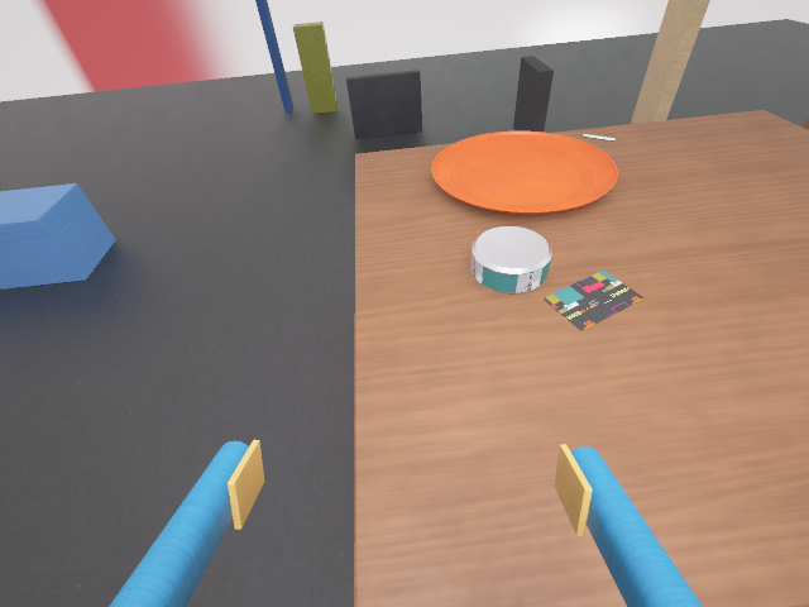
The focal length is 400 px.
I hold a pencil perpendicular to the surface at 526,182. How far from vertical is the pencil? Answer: 0°
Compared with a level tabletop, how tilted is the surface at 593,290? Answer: 0°
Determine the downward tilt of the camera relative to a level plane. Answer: 44°
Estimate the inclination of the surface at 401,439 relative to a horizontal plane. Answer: 0°
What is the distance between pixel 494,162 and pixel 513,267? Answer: 0.314 meters
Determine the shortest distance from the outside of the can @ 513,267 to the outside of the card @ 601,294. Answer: 0.014 meters
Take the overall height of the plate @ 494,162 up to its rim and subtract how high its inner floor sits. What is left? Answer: 0.017 meters
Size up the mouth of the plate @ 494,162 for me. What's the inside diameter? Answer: 0.263 meters
